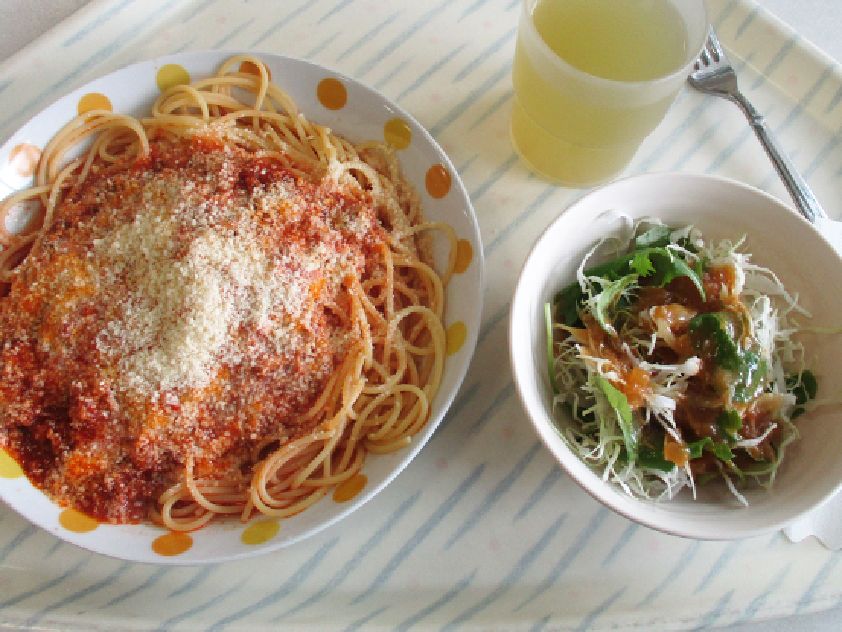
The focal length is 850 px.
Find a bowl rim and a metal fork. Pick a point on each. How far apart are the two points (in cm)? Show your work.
Bowl rim: at (580, 466), depth ≈ 30.0 cm
Metal fork: at (728, 89), depth ≈ 41.3 cm
Gap across the image ≈ 18.4 cm
Depth gap = 41.3 - 30.0 = 11.3 cm
Straight-line distance = √(gap across the image² + depth gap²) = √(18.4² + 11.3²) = 21.6 cm
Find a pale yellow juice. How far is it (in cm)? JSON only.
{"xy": [606, 58], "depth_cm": 35.9}
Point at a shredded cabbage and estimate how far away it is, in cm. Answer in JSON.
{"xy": [675, 369], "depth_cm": 30.2}
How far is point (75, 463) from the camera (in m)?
0.332
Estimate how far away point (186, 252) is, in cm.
34.0
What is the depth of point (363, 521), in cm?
35.0
